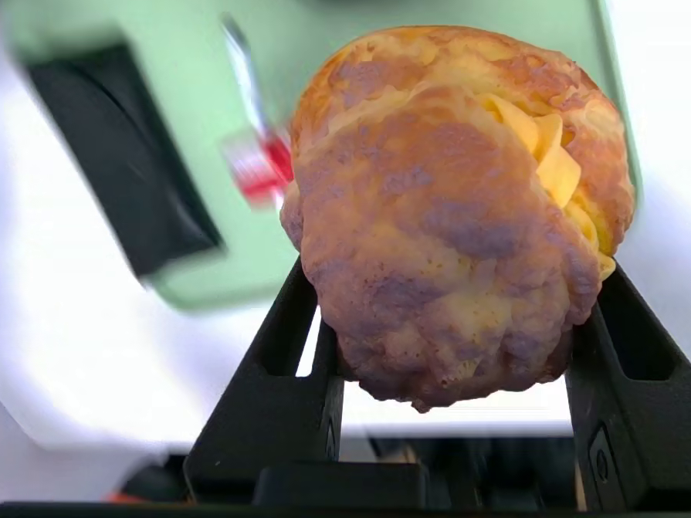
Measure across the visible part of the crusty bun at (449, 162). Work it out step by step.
True size ≈ 7.4 cm
Opposite edges: (430, 26), (484, 395)
Size in pixels = √((484 - 430)² + (395 - 26)²) = 373 px
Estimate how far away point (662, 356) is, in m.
0.09
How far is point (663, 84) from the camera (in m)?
0.24
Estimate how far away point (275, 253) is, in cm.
37.2
